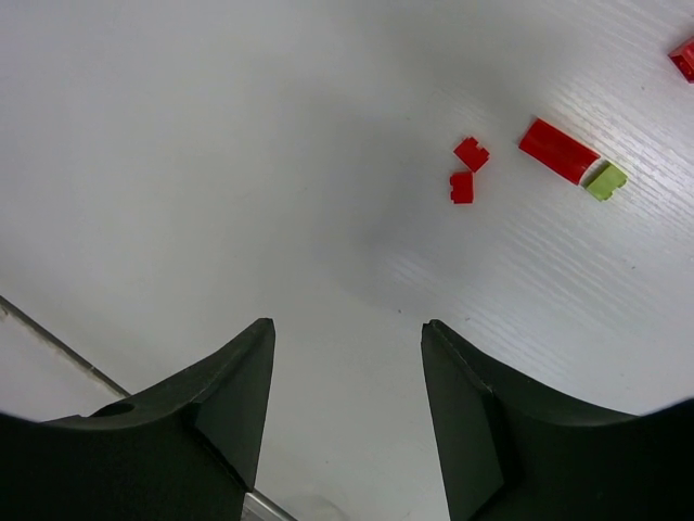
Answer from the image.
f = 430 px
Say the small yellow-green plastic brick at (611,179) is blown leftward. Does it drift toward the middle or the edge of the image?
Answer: the middle
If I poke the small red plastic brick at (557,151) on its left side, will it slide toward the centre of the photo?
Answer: no
